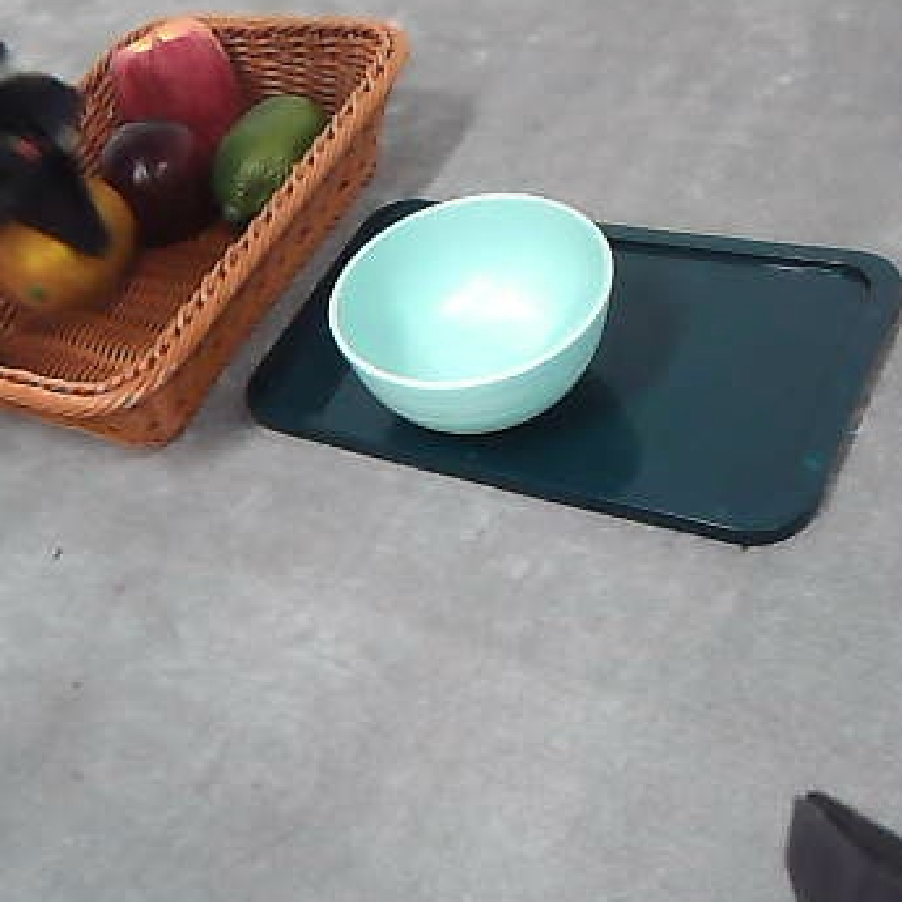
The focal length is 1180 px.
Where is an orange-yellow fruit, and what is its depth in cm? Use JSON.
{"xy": [53, 278], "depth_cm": 59.8}
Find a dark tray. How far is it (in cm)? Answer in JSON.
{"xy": [709, 417], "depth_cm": 48.9}
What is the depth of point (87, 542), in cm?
54.0
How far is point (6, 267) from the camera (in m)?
0.609
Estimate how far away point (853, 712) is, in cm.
40.1
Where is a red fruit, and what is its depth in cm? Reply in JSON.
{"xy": [173, 71], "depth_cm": 63.8}
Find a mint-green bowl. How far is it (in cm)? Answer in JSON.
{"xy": [471, 312], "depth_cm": 54.4}
